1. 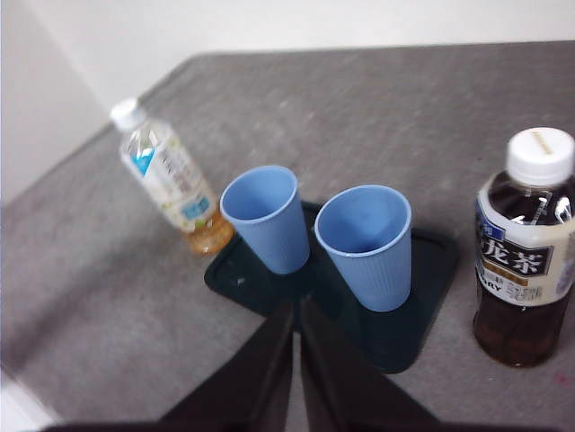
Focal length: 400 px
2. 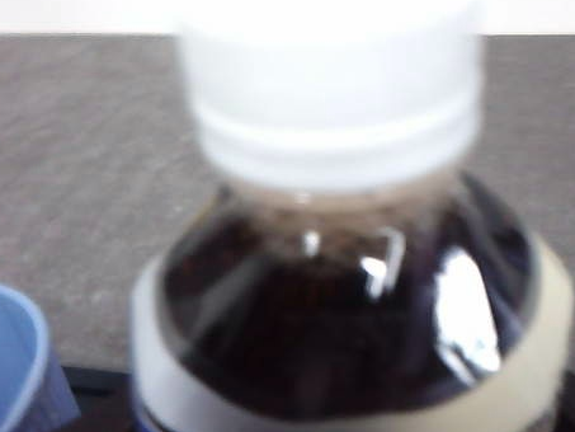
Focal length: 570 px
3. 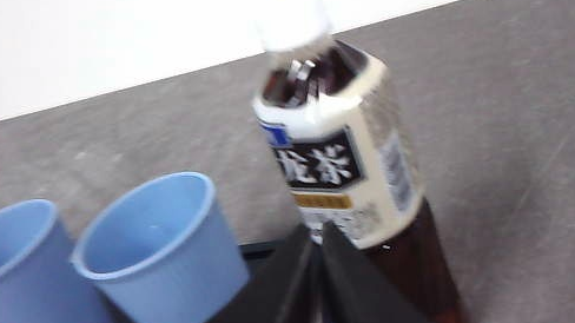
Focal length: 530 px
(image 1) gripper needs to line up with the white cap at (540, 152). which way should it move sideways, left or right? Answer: right
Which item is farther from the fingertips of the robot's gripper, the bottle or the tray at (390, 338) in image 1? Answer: bottle
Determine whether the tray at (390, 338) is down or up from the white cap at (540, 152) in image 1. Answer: down
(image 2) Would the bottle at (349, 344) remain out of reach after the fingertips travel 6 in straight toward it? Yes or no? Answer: No.
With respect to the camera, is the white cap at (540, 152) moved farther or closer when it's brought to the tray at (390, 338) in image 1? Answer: farther
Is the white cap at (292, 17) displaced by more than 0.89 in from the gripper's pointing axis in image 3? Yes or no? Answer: Yes.
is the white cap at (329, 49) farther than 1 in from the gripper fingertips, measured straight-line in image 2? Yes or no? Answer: Yes.
